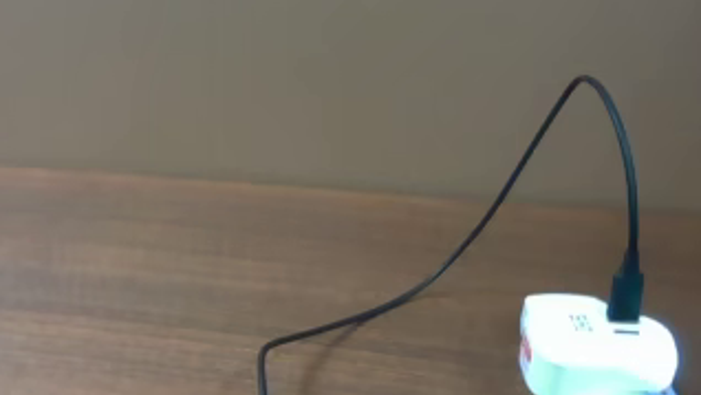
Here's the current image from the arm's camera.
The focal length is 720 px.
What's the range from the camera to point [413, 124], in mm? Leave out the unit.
612
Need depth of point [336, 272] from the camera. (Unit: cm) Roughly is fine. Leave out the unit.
50
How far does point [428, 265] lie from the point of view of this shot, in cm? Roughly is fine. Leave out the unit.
52
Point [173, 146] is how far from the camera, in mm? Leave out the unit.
649
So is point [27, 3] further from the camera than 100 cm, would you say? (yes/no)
no
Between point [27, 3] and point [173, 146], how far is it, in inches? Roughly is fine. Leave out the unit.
7
